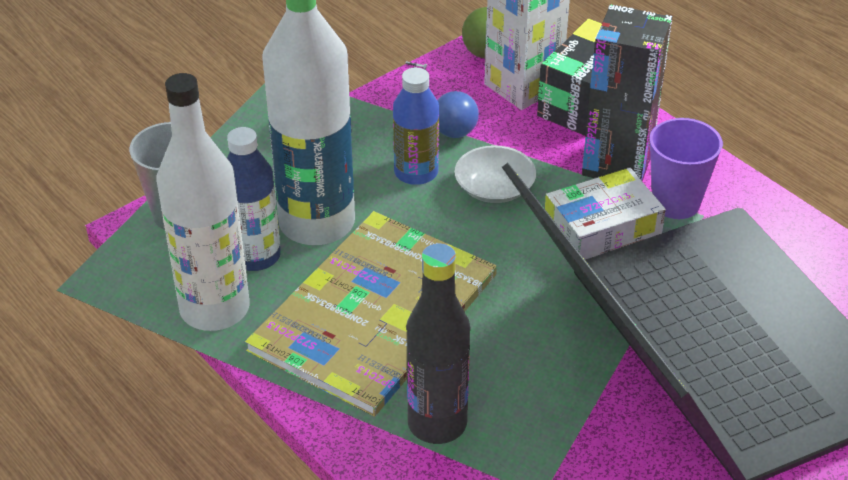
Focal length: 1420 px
> I need the actual distance from the book seen at <360, 313> to the laptop seen at <726, 336>, not the on-screen one. I need it in metres. Just the number.
0.39
> Depth of the book seen at <360, 313> from the viewer? I need it in metres. Just the number.
1.50
> Give the depth of the laptop seen at <726, 336> relative to the camera. I need it in metres. Just the number.
1.48
> how far apart the bottle seen at <416, 129> and point <811, 387>
I need it in metres. Just the number.
0.52
> Assess if point <251, 113> is at a larger distance from the camera than point <813, 321>. Answer yes or no.
yes
> How much distance separates the camera from the bottle seen at <416, 129>? I need it in metres. Just the number.
1.62
